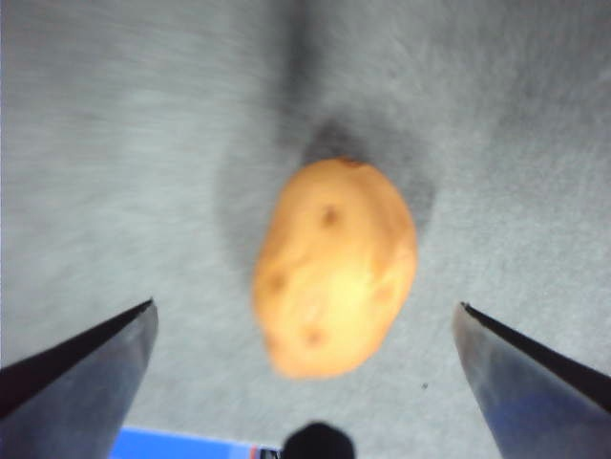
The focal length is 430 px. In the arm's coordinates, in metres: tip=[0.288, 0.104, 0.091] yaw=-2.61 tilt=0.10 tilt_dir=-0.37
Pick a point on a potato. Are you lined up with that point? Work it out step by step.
Potato: pixel (336, 267)
Going straight down, the gripper lands at: (317, 274)
Error right in the picture ≈ 0.008 m
Error up in the picture ≈ 0.003 m
Picture right, in the arm's axes = (cos(yaw), sin(yaw)) = (cos(-2.61), sin(-2.61)) = (-0.862, -0.507)
Picture up, in the arm's axes = (-sin(yaw), cos(yaw)) = (0.507, -0.862)
Move = error right · picture right + error up · picture up = 0.008 · (-0.862, -0.507) + 0.003 · (0.507, -0.862) = (-0.005, -0.007) m
Goal = tip + move = (0.288, 0.104) + (-0.005, -0.007) = (0.283, 0.097) m
Distance to move = √((-0.005)² + (-0.007)²) = 0.009 m
Lined up (within 0.02 m)? 0.009 < 0.02, so yes
